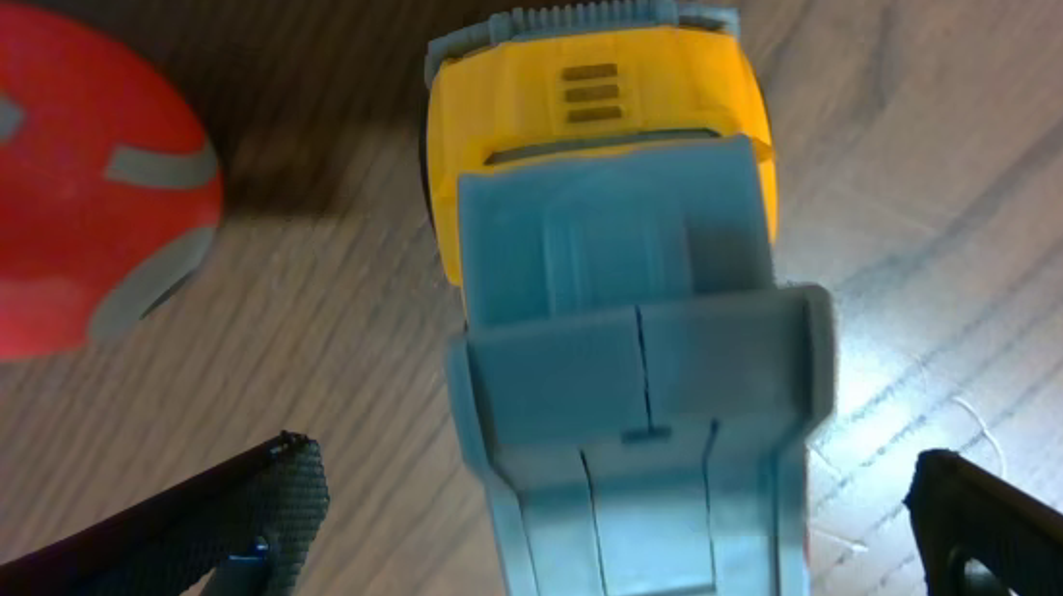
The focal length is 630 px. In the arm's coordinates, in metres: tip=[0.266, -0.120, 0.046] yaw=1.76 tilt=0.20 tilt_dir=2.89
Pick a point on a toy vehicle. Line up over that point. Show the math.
Toy vehicle: pixel (641, 359)
Where the gripper would land: (610, 493)
Gap right in the image ≈ 0.002 m
Gap up in the image ≈ 0.028 m
Image right, in the arm's axes = (cos(yaw), sin(yaw)) = (cos(1.76), sin(1.76)) = (-0.188, 0.982)
Image up, in the arm's axes = (-sin(yaw), cos(yaw)) = (-0.982, -0.188)
Move = gap right × image right + gap up × image up = 0.002 × (-0.188, 0.982) + 0.028 × (-0.982, -0.188) = (-0.028, -0.003) m
New position = tip + move = (0.266, -0.120) + (-0.028, -0.003) = (0.238, -0.123) m
Distance to move = √((-0.028)² + (-0.003)²) = 0.028 m
Lined up before the move (within 0.02 m)? 0.028 ≥ 0.02, so no
